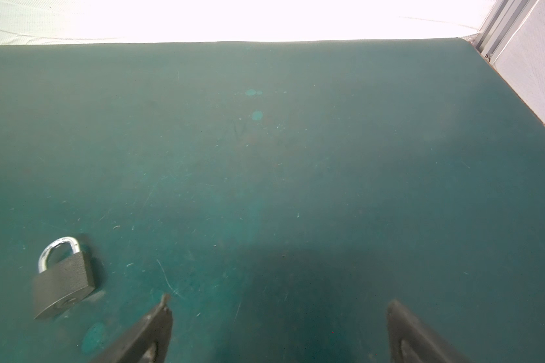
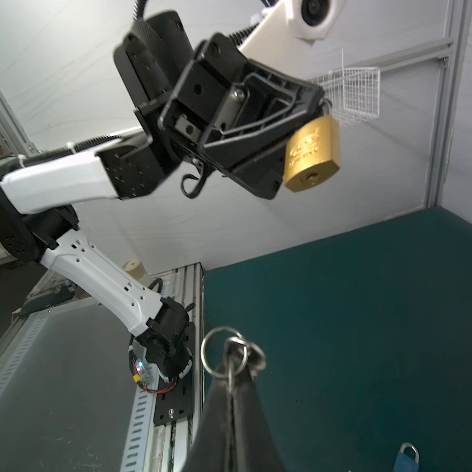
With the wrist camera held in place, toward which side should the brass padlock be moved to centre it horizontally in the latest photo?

left

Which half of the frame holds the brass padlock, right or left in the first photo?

left

